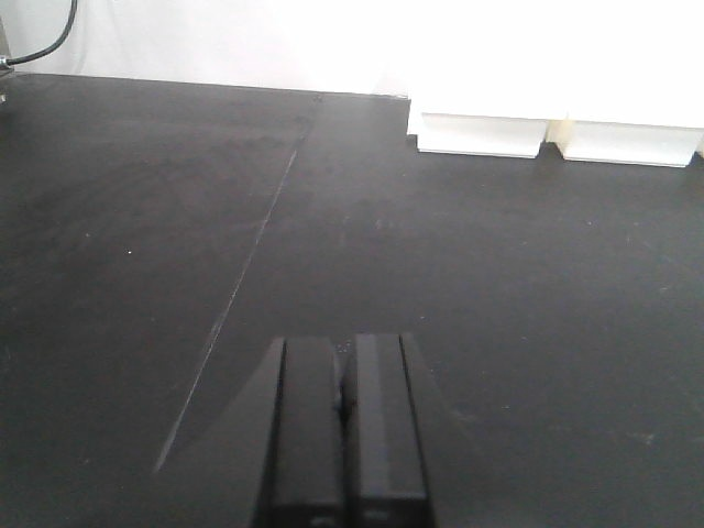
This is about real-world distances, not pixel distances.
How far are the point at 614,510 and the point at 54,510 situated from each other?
0.257m

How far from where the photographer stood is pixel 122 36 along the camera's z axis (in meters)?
0.788

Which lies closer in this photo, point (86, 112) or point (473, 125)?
point (473, 125)

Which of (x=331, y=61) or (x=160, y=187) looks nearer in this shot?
(x=160, y=187)

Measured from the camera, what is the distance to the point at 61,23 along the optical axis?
2.571ft

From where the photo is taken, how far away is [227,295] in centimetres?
38.0

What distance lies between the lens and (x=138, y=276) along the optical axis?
0.396 m

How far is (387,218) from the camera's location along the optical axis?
478mm

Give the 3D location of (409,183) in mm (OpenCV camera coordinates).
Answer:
(69, -56, 538)

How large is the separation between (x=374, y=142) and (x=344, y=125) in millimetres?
62

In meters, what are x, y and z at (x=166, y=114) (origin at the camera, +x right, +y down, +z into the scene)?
(-0.218, -0.156, 0.685)

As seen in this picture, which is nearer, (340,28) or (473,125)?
(473,125)

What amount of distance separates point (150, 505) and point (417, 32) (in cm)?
74.9

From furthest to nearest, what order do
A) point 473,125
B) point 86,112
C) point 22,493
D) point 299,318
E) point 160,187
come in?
1. point 86,112
2. point 473,125
3. point 160,187
4. point 299,318
5. point 22,493

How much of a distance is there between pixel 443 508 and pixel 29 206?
503 millimetres

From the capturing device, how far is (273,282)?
39.4 centimetres

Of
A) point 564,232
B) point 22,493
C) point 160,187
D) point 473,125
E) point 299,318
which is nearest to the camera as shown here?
point 22,493

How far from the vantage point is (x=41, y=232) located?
44.2 cm

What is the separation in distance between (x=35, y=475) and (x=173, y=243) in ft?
0.671

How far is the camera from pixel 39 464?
0.266 metres

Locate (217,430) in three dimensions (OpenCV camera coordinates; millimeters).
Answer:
(-18, 28, 81)

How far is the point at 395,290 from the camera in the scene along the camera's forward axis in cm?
39.0

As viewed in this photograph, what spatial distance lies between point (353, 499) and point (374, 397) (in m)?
0.021
